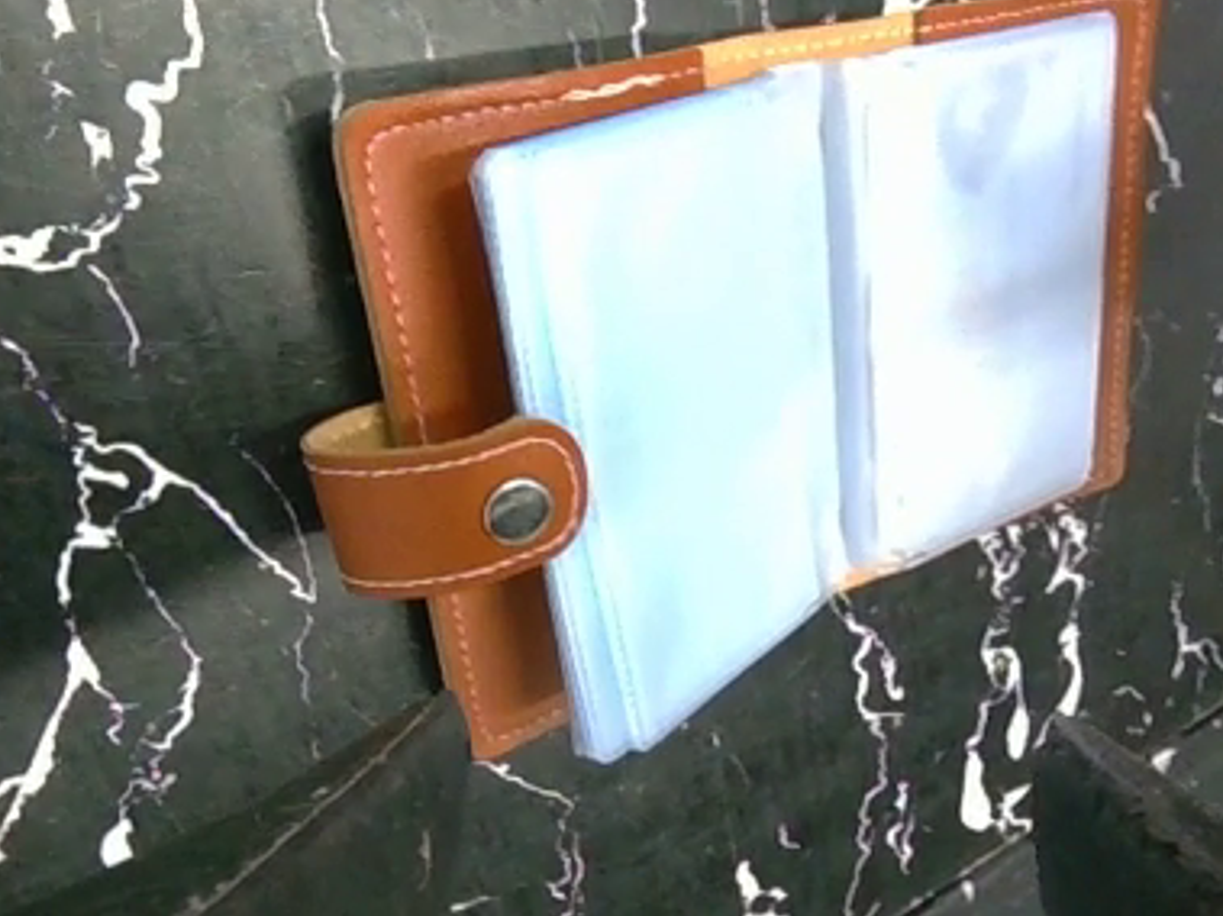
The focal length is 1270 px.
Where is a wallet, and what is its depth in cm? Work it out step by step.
Location: (750, 320)
Endpoints: (700, 48), (799, 623)
Apparent span = √((799 - 700)² + (623 - 48)²) = 583 px
True span ≈ 9.9 cm
Depth = focal length × true span / apparent span = 1270 × 9.9 / 583 = 21.6 cm
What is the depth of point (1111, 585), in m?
0.308
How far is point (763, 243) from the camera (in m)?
0.195
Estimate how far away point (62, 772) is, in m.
0.179
